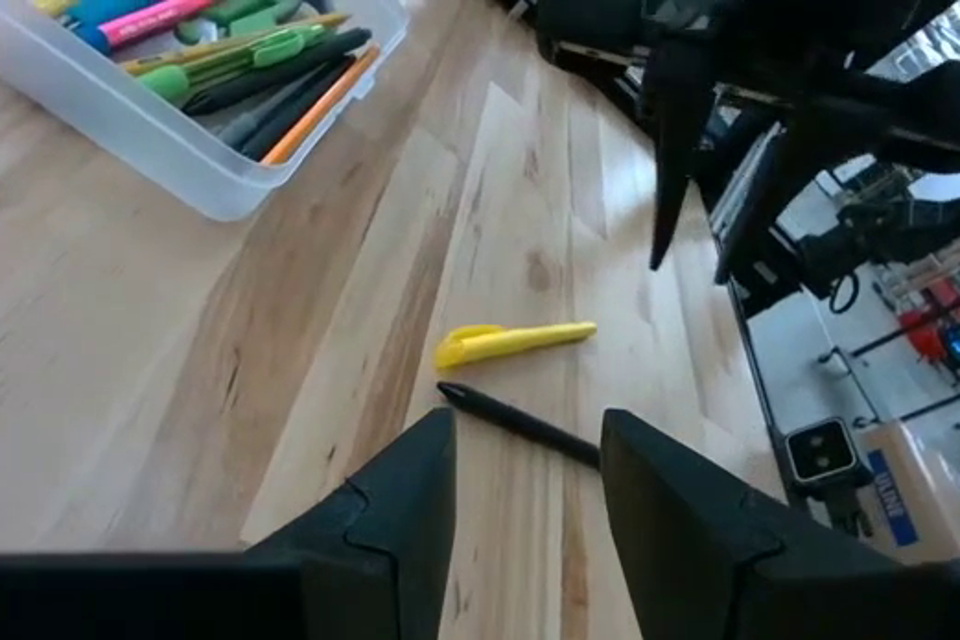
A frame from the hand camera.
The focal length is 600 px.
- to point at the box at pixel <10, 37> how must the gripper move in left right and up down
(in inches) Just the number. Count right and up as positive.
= -6.4, +3.2
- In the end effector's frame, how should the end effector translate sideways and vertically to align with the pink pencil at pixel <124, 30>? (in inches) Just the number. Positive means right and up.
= -6.1, +3.5
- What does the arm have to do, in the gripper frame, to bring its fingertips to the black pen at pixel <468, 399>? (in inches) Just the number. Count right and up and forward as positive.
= -0.7, -2.4, +5.7
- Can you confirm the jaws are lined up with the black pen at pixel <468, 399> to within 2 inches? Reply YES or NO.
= NO
